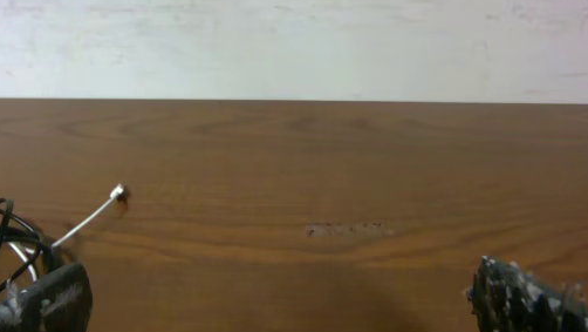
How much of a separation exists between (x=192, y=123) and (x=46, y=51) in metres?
0.271

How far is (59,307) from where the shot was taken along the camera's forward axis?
0.244 feet

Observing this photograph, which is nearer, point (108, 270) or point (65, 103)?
point (108, 270)

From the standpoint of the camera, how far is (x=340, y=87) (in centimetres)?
60.2

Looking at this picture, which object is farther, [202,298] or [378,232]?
[378,232]

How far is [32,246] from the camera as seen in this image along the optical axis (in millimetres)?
324

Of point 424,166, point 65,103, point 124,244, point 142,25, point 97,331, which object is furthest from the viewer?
point 65,103

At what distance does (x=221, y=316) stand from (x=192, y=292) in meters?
0.033

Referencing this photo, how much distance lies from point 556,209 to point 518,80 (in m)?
0.280

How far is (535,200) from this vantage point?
0.402 metres

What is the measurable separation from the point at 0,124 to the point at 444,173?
60.9 cm

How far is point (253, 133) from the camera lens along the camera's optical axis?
20.36 inches

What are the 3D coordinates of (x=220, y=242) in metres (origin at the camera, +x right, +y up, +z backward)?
(-0.066, -0.069, -0.341)

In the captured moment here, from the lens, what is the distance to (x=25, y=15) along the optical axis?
0.542 metres

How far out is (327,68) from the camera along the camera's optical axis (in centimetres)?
58.6

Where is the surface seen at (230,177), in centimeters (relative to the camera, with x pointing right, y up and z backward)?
(-7.2, -1.3, -42.6)

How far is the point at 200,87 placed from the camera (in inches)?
23.70

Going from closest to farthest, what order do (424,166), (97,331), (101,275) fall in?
(97,331) < (101,275) < (424,166)

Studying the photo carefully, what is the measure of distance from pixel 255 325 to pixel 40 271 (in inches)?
7.48

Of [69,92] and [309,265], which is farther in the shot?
[69,92]

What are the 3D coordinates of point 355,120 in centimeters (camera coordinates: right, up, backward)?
(8.8, 6.6, -55.3)

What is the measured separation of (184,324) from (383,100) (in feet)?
1.519

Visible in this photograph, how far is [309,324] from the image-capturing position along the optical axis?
273mm
